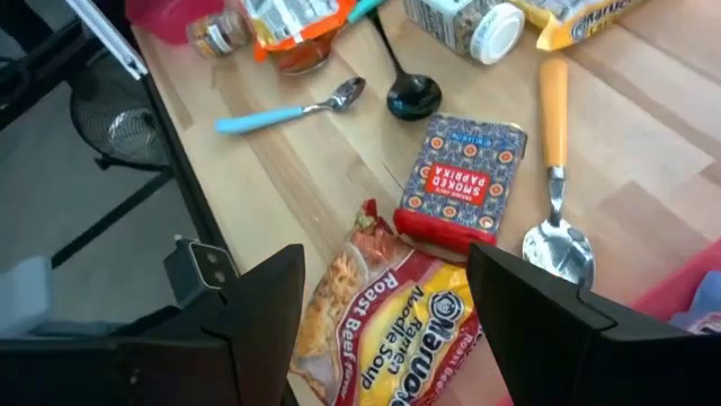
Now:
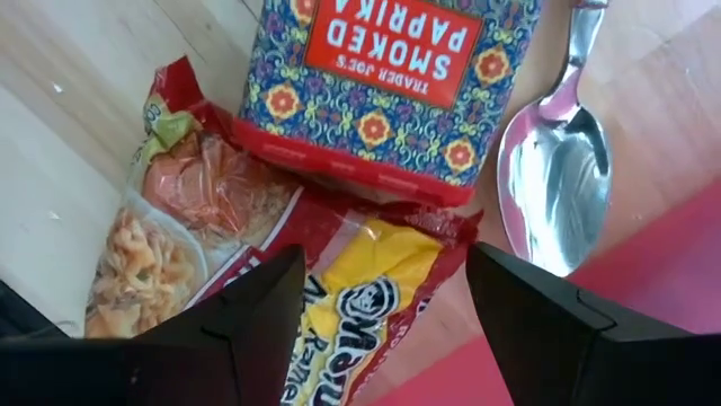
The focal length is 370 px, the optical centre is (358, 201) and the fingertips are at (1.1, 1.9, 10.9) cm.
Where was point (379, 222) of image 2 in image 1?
[449, 265]
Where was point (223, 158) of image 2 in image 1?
[383, 235]
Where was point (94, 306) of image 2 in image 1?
[314, 298]
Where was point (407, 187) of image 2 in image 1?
[462, 232]
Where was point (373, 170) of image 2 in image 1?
[448, 225]
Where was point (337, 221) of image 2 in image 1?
[430, 263]
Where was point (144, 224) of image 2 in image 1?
[348, 254]
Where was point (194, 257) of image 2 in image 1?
[363, 274]
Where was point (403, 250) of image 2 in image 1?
[461, 279]
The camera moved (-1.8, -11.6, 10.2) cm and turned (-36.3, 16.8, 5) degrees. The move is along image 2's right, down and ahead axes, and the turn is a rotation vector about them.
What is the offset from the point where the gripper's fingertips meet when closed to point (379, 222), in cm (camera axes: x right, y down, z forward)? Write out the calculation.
Match in image 1: (449, 265)
Lens distortion: small
With the camera's turn undone = (449, 265) rotated by (36.3, -16.8, -5) degrees = (333, 13)
Disparity in y = 13 − 222 = -209 px
Pixels from centre = 13 − 201 = -188 px
Depth = (focal length × move down − pixels from centre × move ahead) ÷ disparity = (370 × (-11.6) − (-188) × 10.2) ÷ (-209) = (-4292 − (-1917.6)) ÷ (-209) = -2374.4 ÷ (-209) = 11.4 cm
Right of the camera = (x − centre x) × depth ÷ focal length = (379 − 358) × 11.4 ÷ 370 = 0.6 cm
Down from the camera = (y − centre y) × depth ÷ focal length = (222 − 201) × 11.4 ÷ 370 = 0.6 cm
Offset = (right, down, depth) − fingertips = (0.6, 0.6, 11.4) − (1.1, 1.9, 10.9) = (-0.5, -1.3, 0.5) cm
Between the fingers? maybe
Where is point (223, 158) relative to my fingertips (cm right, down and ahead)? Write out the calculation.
Match in image 1: (383, 235)
Lens distortion: small
With the camera's turn undone = (383, 235) rotated by (36.3, -16.8, -5) degrees = (255, -23)
Disparity in y = -23 − 158 = -181 px
Pixels from centre = -23 − 201 = -224 px
Depth = (focal length × move down − pixels from centre × move ahead) ÷ disparity = (370 × (-11.6) − (-224) × 10.2) ÷ (-181) = (-4292 − (-2284.8)) ÷ (-181) = -2007.2 ÷ (-181) = 11.1 cm
Right of the camera = (x − centre x) × depth ÷ focal length = (223 − 358) × 11.1 ÷ 370 = -4.0 cm
Down from the camera = (y − centre y) × depth ÷ focal length = (158 − 201) × 11.1 ÷ 370 = -1.3 cm
Offset = (right, down, depth) − fingertips = (-4.0, -1.3, 11.1) − (1.1, 1.9, 10.9) = (-5.1, -3.2, 0.2) cm
Between the fingers? no
